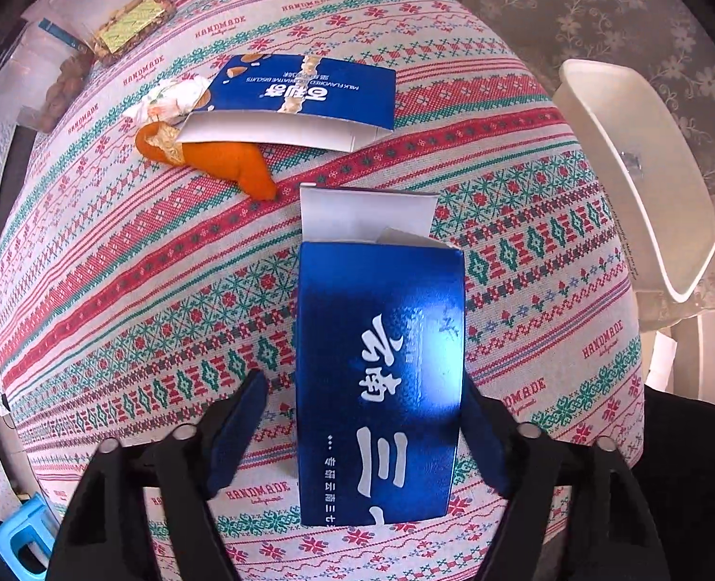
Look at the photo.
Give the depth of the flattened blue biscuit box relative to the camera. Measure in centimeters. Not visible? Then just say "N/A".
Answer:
Depth: 10.3cm.
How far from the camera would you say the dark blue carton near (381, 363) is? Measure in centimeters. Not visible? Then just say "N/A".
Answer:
8.9cm from the camera.
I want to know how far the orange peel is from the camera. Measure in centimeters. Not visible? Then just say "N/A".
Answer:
Roughly 11.8cm.
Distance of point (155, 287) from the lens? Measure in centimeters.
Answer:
13.1cm.
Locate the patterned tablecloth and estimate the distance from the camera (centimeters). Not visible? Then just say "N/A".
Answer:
(124, 278), 13.2cm
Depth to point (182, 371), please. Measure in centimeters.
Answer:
It's about 12.8cm away.
